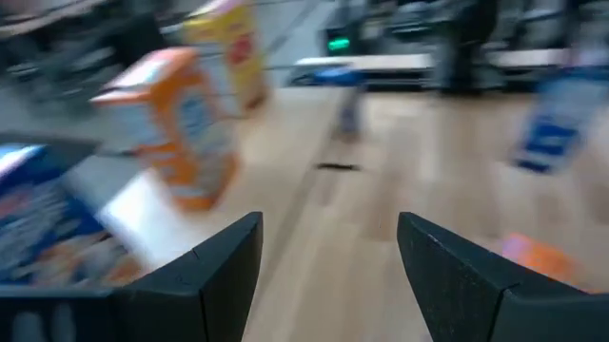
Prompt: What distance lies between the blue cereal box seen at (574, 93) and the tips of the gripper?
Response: 31.8 cm

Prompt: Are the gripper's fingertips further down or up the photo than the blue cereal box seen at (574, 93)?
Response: down

